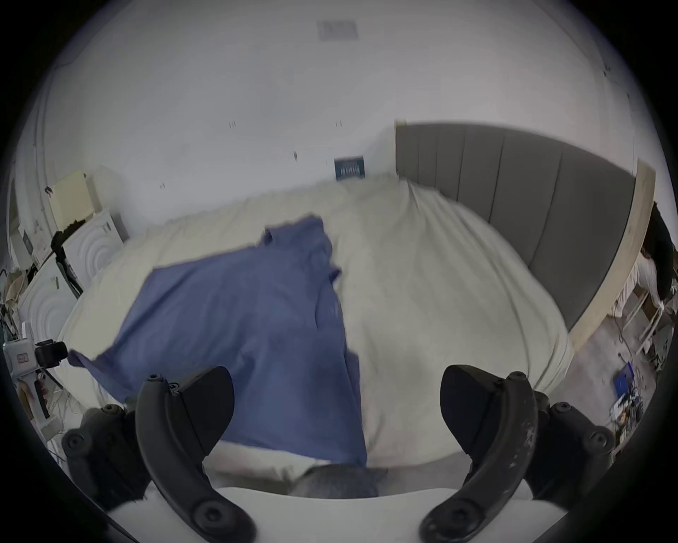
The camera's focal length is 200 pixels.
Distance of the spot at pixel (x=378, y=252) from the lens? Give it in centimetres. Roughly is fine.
45 cm
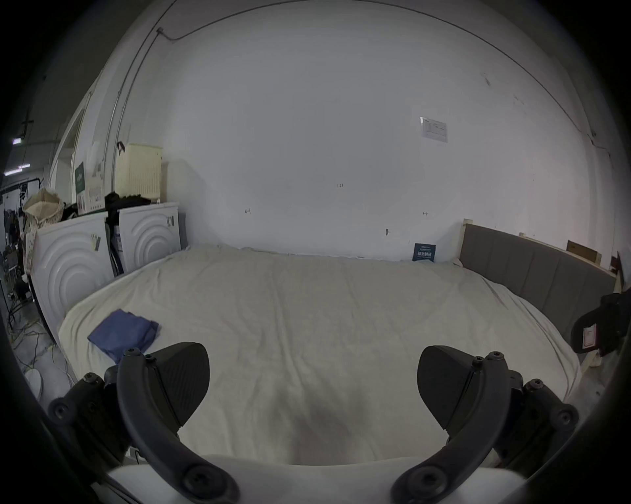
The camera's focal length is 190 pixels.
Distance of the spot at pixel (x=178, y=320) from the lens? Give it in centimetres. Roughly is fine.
43 cm
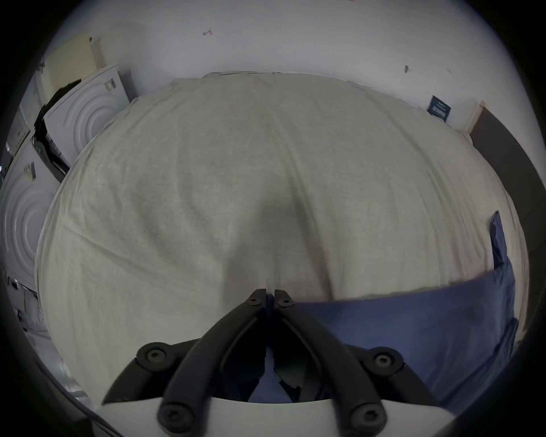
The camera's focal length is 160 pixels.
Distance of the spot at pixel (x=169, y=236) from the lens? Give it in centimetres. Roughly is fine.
13 cm
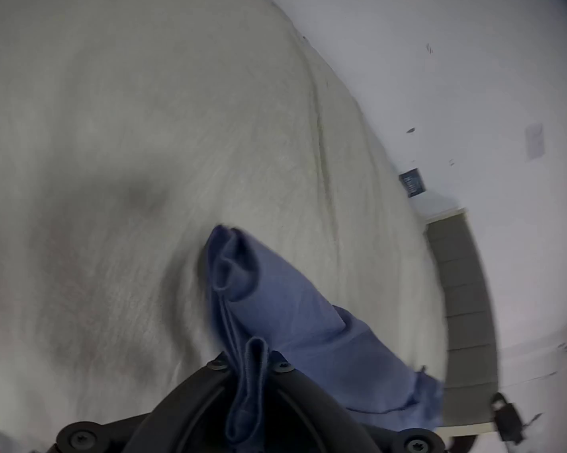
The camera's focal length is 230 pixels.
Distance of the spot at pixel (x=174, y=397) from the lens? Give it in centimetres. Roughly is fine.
5 cm
